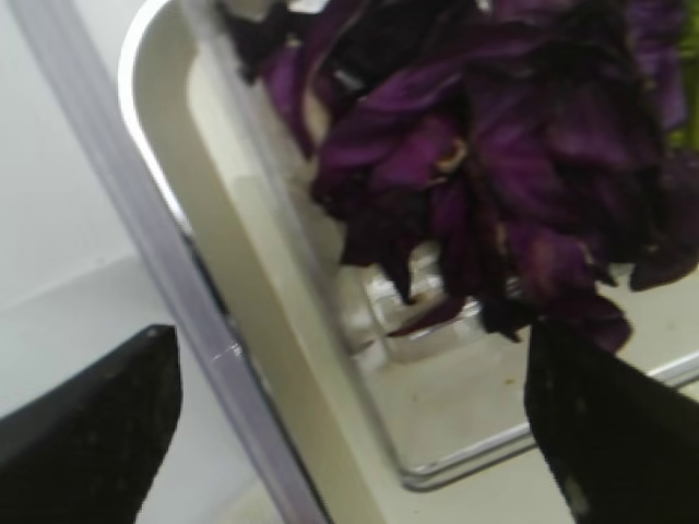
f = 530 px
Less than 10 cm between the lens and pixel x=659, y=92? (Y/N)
N.
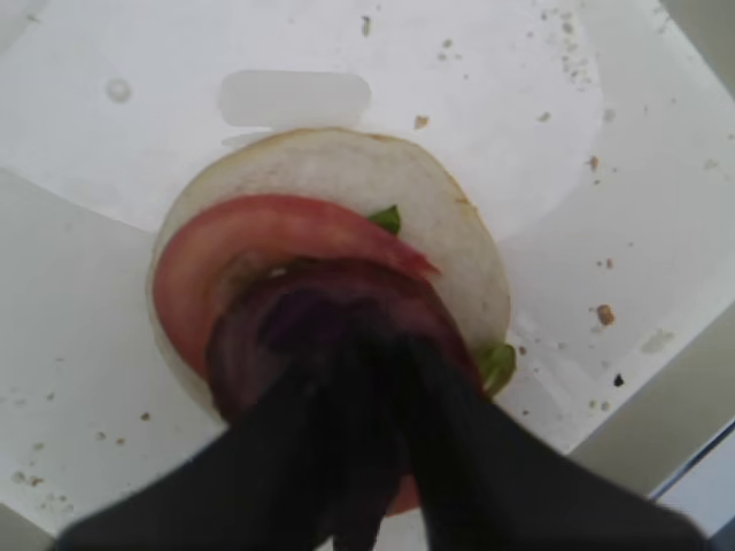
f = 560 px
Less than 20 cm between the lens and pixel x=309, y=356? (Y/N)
Y.
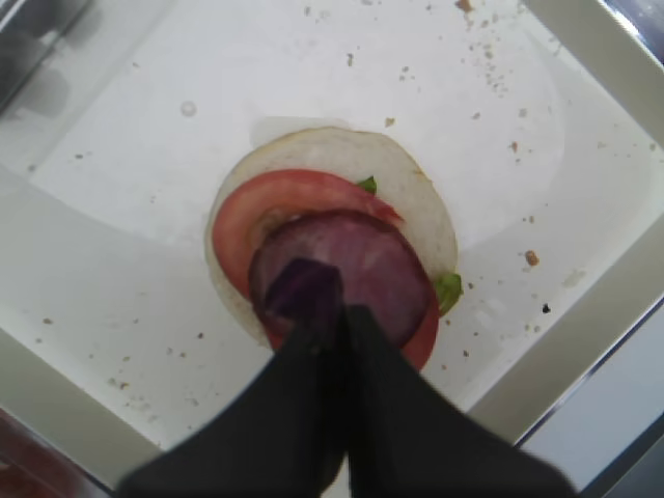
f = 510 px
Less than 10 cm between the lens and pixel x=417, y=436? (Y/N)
Y.
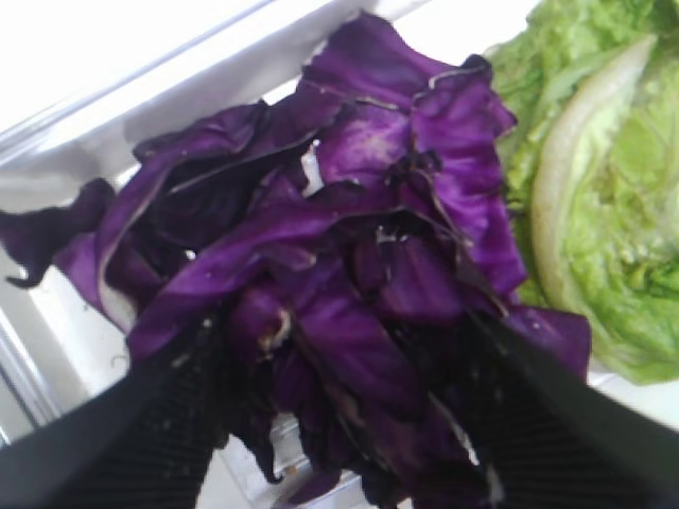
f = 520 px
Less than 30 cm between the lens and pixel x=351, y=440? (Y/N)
Y.
